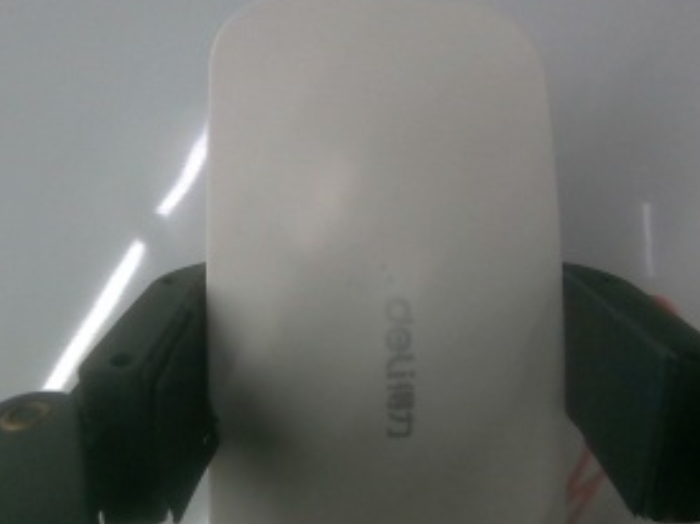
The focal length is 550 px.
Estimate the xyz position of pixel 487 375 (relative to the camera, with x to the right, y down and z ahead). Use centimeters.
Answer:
(2.2, 1.8, 8.8)

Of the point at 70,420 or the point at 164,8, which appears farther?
the point at 164,8

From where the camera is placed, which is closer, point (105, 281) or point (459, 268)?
point (459, 268)

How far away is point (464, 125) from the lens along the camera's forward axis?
91 mm

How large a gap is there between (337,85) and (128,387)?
0.185 ft

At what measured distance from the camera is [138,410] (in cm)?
6.5

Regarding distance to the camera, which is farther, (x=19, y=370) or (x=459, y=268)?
(x=19, y=370)

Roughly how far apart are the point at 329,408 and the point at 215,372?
0.062 ft

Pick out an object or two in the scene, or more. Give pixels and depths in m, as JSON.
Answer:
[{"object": "white eraser", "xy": [383, 278], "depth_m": 0.087}]

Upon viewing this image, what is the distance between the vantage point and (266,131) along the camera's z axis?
89 mm

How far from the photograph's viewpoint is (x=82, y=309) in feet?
0.568

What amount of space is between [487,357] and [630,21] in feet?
0.316

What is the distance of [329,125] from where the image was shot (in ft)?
0.293

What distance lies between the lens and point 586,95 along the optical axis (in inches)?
5.12

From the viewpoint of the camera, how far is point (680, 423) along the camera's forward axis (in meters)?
0.067

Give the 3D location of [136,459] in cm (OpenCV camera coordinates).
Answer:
(-2.7, 2.4, 6.7)

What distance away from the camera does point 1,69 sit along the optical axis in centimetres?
18.2

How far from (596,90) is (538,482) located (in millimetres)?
91
